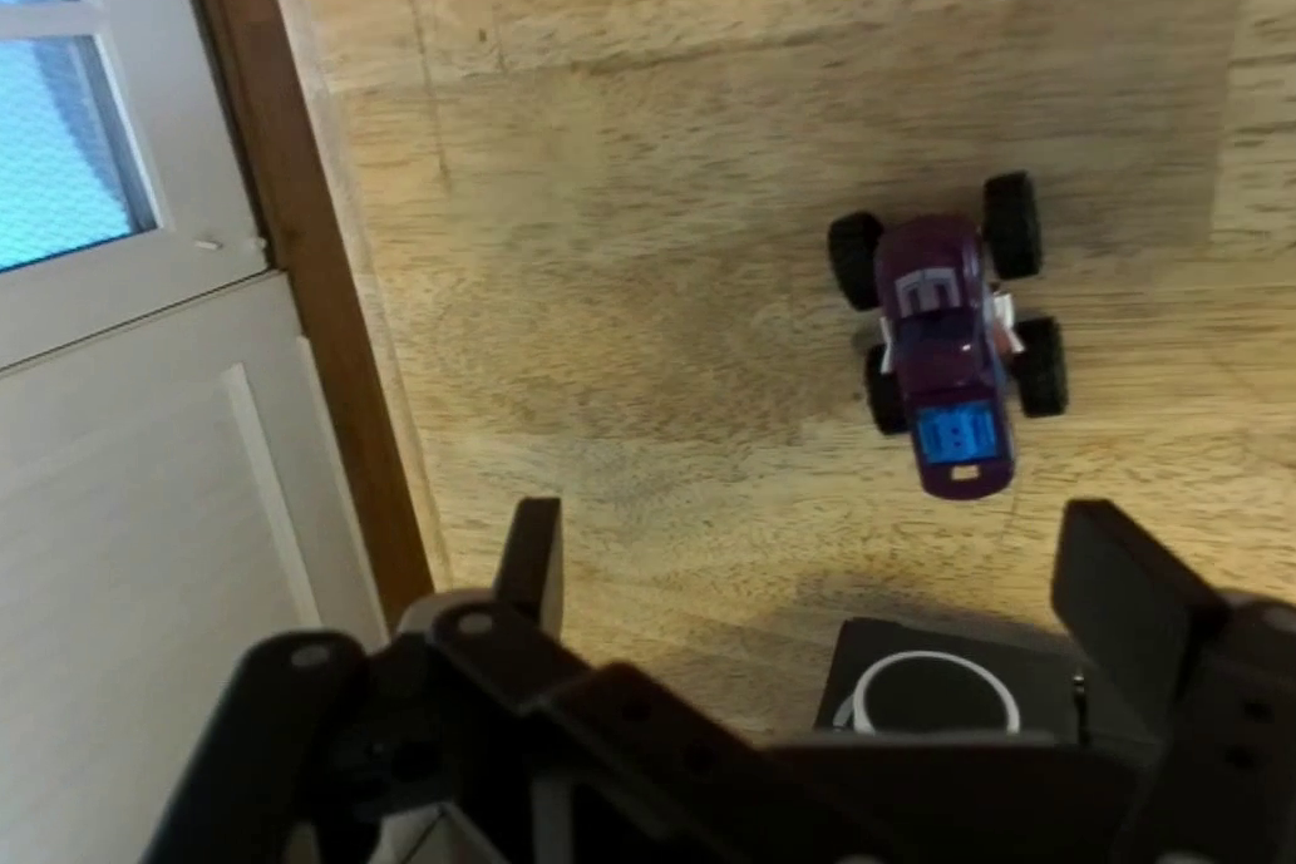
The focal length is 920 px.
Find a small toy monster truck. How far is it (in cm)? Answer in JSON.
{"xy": [908, 266], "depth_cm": 22.8}
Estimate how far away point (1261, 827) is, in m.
0.07
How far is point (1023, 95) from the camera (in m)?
0.24
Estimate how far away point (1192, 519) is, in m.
0.27
